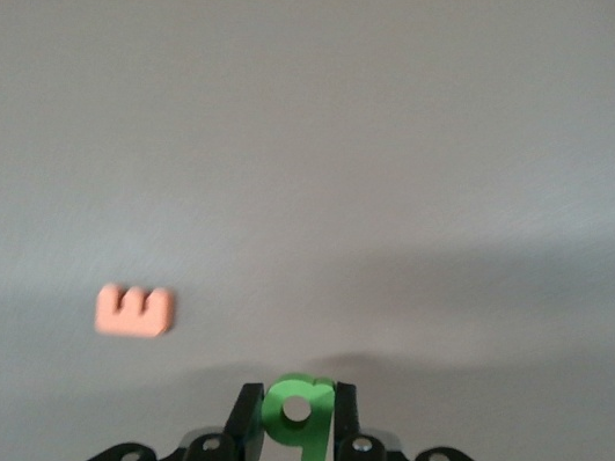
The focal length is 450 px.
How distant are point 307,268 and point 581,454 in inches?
6.12

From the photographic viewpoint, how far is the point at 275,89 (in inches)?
8.60

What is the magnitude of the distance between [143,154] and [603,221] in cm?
22.2

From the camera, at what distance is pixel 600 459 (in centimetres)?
19.7

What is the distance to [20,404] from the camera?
212mm

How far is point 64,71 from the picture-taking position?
0.224m

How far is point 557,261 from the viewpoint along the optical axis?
0.676 ft

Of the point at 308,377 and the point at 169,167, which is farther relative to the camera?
the point at 169,167

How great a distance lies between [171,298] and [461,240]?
0.139 m

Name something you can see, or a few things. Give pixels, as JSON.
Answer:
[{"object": "green letter", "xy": [299, 415]}]

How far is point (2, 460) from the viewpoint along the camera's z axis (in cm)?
21.0

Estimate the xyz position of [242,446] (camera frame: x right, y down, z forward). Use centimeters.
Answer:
(-1.8, 6.0, 12.3)

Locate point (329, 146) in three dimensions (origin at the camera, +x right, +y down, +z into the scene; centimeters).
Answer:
(1.1, -4.0, 21.5)

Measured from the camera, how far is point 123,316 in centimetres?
20.6

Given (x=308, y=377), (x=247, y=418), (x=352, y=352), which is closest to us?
(x=247, y=418)

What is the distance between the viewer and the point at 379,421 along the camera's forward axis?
8.01 inches

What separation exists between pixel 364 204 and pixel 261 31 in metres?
0.097
